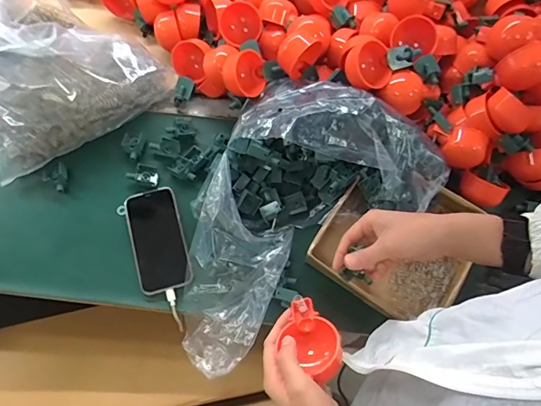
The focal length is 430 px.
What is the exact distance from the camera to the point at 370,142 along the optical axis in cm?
55.8

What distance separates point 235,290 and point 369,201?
0.222m

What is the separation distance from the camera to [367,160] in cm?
55.0

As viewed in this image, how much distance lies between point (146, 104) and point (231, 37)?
0.169m

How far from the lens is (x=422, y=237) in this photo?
44.9cm

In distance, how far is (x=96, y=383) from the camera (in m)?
0.653

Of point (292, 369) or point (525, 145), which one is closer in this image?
point (292, 369)

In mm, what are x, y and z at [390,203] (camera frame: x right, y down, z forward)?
(161, 1, 574)

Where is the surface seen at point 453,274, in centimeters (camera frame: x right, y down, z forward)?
(24.7, 9.6, 57.8)

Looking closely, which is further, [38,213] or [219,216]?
[38,213]

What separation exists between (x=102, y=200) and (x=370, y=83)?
42.4cm

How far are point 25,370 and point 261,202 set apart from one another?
1.503ft

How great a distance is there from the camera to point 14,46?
0.596 m

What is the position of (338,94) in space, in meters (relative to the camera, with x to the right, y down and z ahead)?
(0.090, -0.143, 0.565)

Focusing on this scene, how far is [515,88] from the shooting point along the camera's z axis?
0.567 meters

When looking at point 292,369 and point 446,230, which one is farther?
point 446,230

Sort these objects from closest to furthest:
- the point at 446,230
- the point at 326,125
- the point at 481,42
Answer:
the point at 446,230, the point at 326,125, the point at 481,42

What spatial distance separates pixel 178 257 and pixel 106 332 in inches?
8.53

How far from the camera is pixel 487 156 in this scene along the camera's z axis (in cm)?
60.1

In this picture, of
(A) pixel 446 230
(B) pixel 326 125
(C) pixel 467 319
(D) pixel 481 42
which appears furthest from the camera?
(D) pixel 481 42

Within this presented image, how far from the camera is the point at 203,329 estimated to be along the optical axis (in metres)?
0.582

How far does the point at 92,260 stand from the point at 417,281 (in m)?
0.456

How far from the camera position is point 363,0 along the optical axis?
0.696 m
